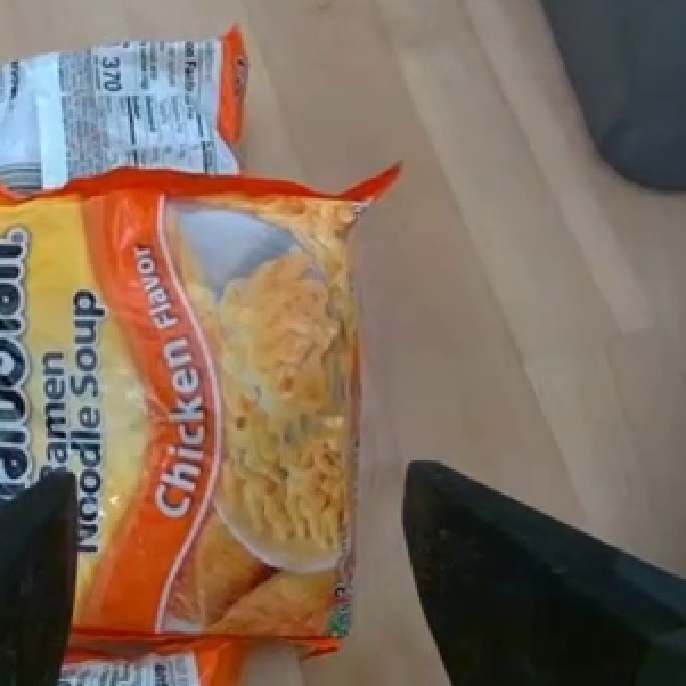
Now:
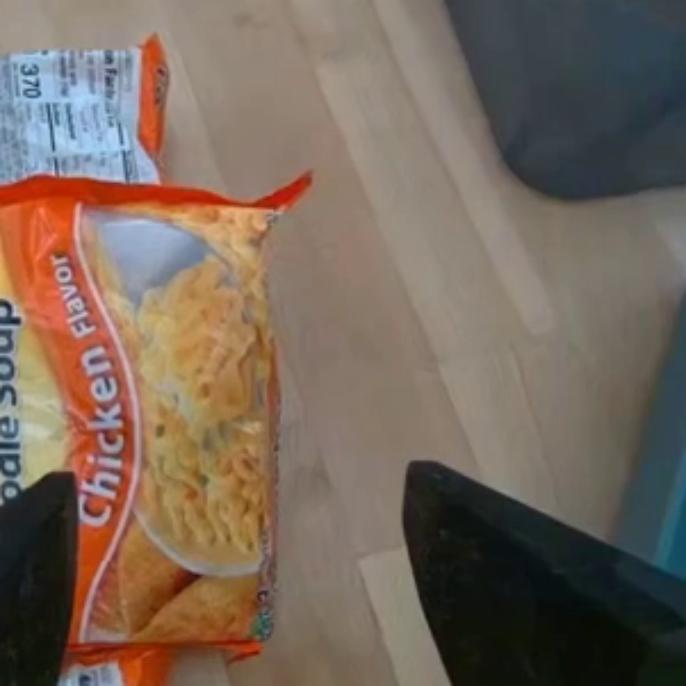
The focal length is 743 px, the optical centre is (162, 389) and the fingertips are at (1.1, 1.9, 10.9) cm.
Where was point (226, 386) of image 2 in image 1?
[308, 380]
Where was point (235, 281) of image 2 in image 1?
[320, 273]
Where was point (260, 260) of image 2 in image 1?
[346, 253]
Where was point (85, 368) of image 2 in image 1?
[167, 359]
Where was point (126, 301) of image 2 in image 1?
[208, 293]
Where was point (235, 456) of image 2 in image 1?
[317, 451]
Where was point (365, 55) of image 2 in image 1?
[449, 42]
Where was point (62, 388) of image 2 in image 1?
[144, 379]
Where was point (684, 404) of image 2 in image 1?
out of view
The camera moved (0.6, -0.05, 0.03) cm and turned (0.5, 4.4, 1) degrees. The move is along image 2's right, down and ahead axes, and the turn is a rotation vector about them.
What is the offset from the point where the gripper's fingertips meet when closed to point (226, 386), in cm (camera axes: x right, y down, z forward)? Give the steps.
In image 1: (308, 380)
Lens distortion: small
Corrected for the turn = (308, 380) rotated by (-0.5, -4.4, -1) degrees = (249, 385)
Shift in x = 249 - 226 = 23 px
Pixels from centre = 249 - 162 = 87 px
Depth = (focal length * move right - pixels from centre * move ahead) / shift = (743 * 0.6 - 87 * 0.03) / 23 = (445.8 - 2.61) / 23 = 443.19 / 23 = 19.3 cm
Right of the camera = (x - centre x) * depth / focal length = (226 - 162) * 19.3 / 743 = 1.7 cm
Down from the camera = (y - centre y) * depth / focal length = (386 - 389) * 19.3 / 743 = -0.1 cm
Offset = (right, down, depth) - fingertips = (1.7, -0.1, 19.3) - (1.1, 1.9, 10.9) = (0.6, -2.0, 8.4) cm
Between the fingers? no
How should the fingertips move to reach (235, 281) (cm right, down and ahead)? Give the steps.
In image 1: (320, 273)
Lens distortion: small
Corrected for the turn = (320, 273) rotated by (-0.5, -4.4, -1) degrees = (259, 279)
Shift in x = 259 - 235 = 24 px
Pixels from centre = 259 - 162 = 97 px
Depth = (focal length * move right - pixels from centre * move ahead) / shift = (743 * 0.6 - 97 * 0.03) / 24 = (445.8 - 2.91) / 24 = 442.89 / 24 = 18.5 cm
Right of the camera = (x - centre x) * depth / focal length = (235 - 162) * 18.5 / 743 = 1.8 cm
Down from the camera = (y - centre y) * depth / focal length = (281 - 389) * 18.5 / 743 = -2.7 cm
Offset = (right, down, depth) - fingertips = (1.8, -2.7, 18.5) - (1.1, 1.9, 10.9) = (0.7, -4.6, 7.6) cm
Between the fingers? no
